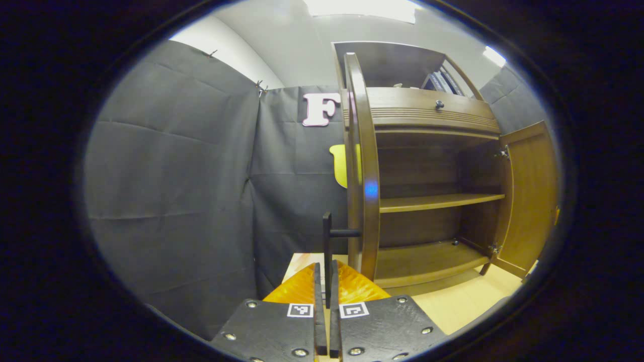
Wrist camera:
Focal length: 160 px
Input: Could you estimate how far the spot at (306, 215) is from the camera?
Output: 1.012 metres
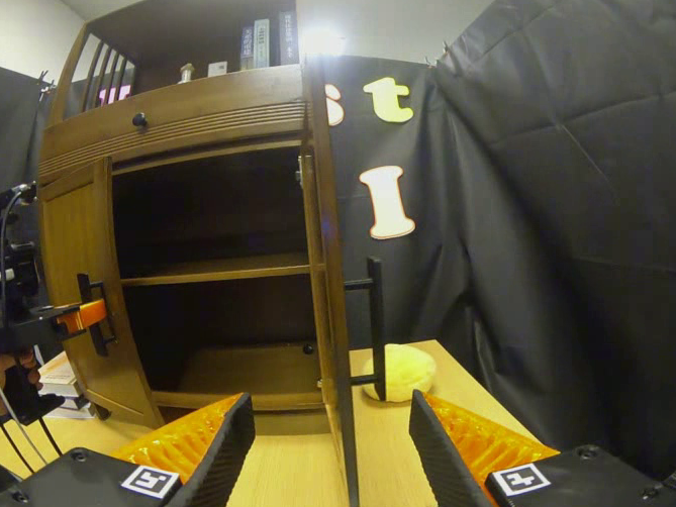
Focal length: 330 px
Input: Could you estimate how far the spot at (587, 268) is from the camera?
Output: 0.607 metres
